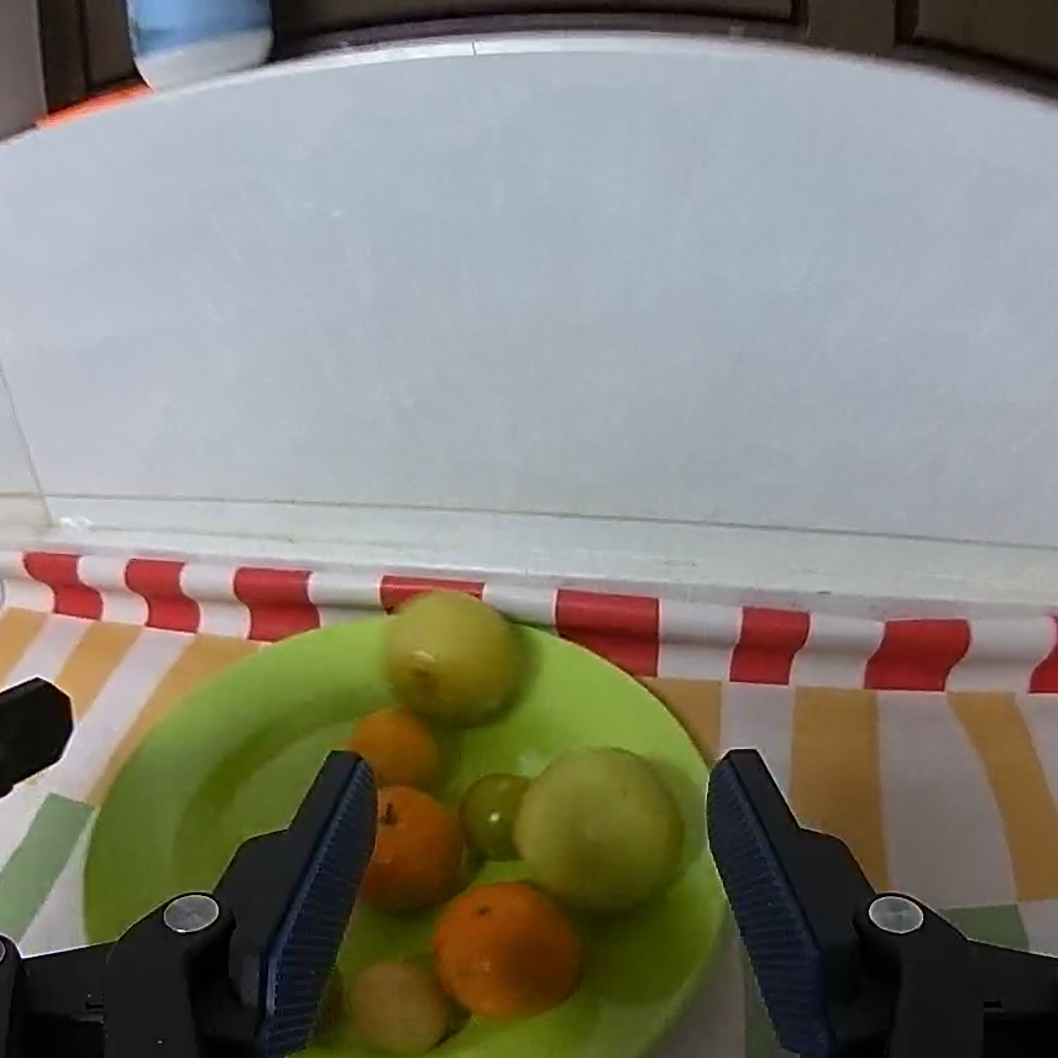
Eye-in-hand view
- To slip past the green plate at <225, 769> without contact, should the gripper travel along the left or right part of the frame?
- Right
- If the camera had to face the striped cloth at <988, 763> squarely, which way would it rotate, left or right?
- Right
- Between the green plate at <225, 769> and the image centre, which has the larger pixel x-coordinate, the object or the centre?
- The centre
